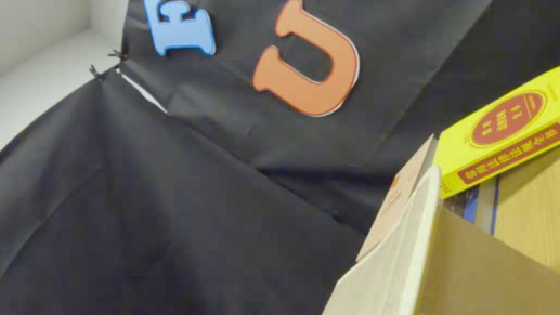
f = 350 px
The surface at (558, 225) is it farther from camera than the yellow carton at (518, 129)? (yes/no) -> no
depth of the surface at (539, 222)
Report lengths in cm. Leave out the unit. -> 33.6
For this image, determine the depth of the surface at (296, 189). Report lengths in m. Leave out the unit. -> 1.125
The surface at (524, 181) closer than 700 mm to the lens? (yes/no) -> yes
